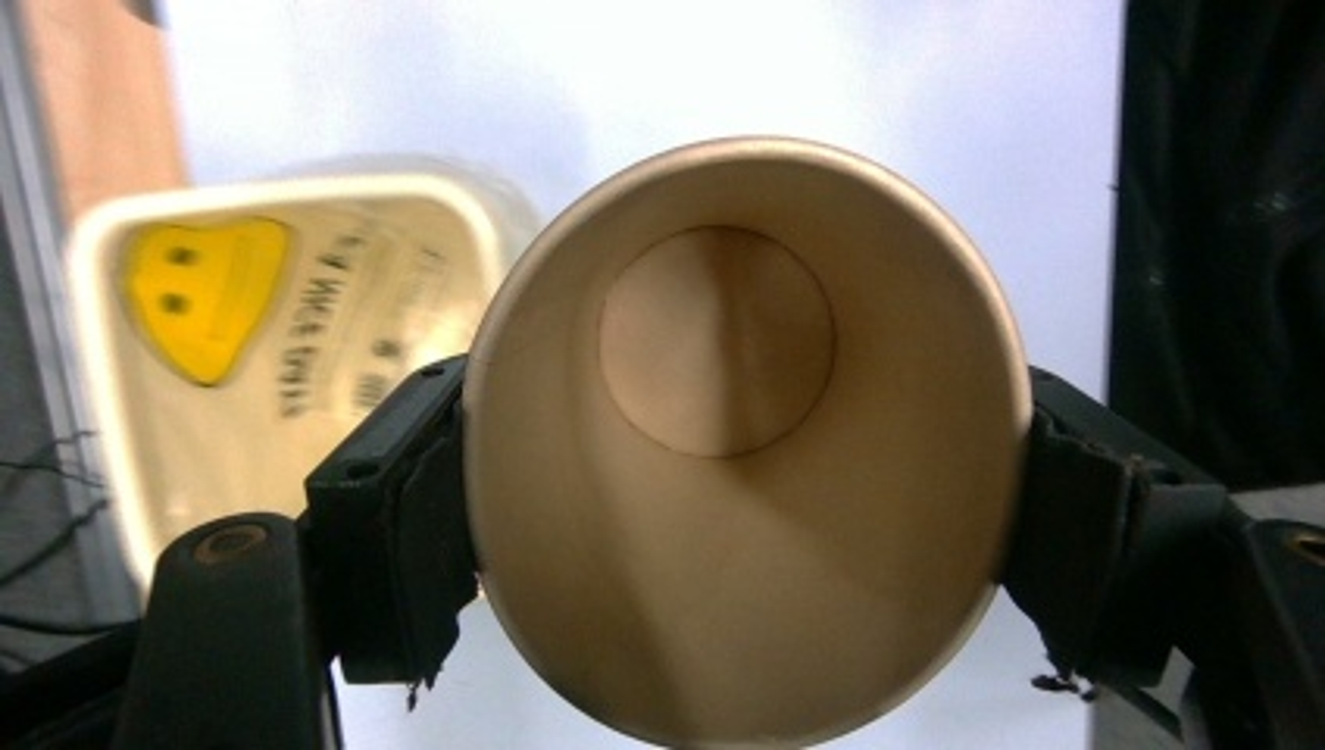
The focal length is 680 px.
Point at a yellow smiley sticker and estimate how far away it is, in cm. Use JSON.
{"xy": [201, 279], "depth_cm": 28.4}
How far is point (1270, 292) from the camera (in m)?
0.351
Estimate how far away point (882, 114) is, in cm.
35.0
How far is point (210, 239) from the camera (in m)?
0.274
